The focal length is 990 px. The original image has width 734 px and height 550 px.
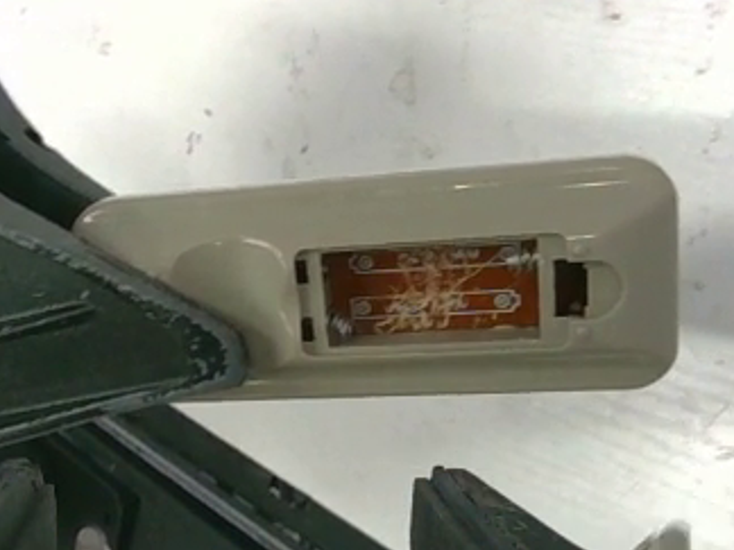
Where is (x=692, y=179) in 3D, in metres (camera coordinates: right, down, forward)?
(0.080, -0.023, 0.258)

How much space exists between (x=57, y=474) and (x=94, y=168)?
149mm

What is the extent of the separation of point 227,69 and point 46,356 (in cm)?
20.0

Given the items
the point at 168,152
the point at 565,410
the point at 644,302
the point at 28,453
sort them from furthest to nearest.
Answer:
the point at 28,453 > the point at 168,152 > the point at 565,410 > the point at 644,302

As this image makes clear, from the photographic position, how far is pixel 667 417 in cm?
26.0

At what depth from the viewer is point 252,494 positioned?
1.234 feet

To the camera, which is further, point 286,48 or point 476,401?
point 286,48

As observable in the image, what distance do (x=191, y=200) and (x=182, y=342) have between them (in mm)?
32

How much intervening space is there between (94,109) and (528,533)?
1.277ft

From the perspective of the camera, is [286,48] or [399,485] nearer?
[399,485]

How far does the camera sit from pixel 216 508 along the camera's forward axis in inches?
15.48

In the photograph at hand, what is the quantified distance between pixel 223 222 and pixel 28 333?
0.050m

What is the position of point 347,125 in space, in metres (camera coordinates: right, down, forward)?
(-0.008, -0.050, 0.341)

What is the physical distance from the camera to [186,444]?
1.332 ft

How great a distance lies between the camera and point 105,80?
17.69 inches

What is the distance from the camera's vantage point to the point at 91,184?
245mm

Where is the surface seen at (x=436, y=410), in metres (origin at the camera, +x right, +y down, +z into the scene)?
(0.021, 0.043, 0.312)

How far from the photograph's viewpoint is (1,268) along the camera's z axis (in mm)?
210

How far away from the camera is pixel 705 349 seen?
0.832ft

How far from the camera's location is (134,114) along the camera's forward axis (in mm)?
433

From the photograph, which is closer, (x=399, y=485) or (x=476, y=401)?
(x=476, y=401)

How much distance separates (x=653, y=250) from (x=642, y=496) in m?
0.088

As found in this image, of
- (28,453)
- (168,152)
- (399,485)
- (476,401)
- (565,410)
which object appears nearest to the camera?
(565,410)
